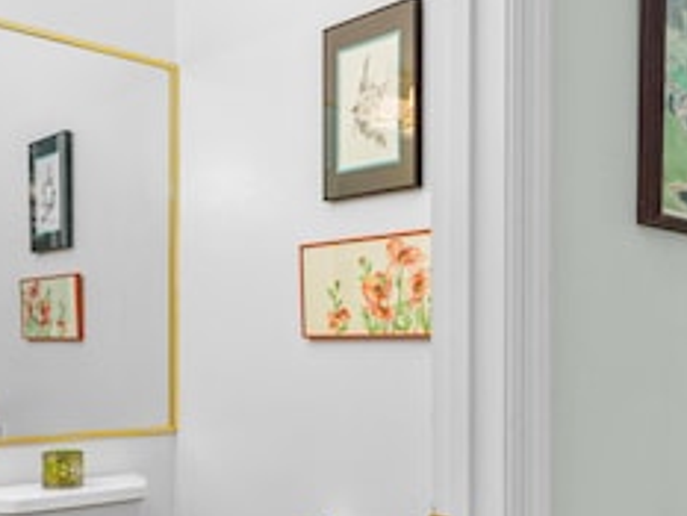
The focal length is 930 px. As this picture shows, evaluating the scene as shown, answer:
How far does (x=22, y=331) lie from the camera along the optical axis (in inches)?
104

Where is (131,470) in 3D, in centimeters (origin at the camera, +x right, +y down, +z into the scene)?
(-62, 63, 276)

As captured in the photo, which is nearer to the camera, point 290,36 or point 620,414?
point 620,414

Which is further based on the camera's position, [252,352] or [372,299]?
[252,352]

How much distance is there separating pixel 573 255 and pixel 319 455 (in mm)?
1386

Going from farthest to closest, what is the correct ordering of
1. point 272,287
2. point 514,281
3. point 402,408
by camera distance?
point 272,287
point 402,408
point 514,281

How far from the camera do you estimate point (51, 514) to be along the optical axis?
7.83 feet

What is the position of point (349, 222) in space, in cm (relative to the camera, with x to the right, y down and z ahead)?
(2, -7, 229)

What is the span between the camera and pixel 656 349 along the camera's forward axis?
1.20m

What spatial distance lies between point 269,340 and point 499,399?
1.57m

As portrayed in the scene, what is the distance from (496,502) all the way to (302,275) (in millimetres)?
1471

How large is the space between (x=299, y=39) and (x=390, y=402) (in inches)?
38.0

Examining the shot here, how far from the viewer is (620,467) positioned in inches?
44.3

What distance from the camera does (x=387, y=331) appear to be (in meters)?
2.15

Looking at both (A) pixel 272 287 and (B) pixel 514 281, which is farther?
(A) pixel 272 287

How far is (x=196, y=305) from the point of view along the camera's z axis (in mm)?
2819

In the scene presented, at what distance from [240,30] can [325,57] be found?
0.43 m

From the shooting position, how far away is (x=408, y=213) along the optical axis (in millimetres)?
2135

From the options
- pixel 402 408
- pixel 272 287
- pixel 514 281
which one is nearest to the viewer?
pixel 514 281

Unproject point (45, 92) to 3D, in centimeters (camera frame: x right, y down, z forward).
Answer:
(-80, -43, 273)

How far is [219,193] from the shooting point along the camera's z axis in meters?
2.75

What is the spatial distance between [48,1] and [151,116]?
0.39 m

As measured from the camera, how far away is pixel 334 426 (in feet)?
7.54
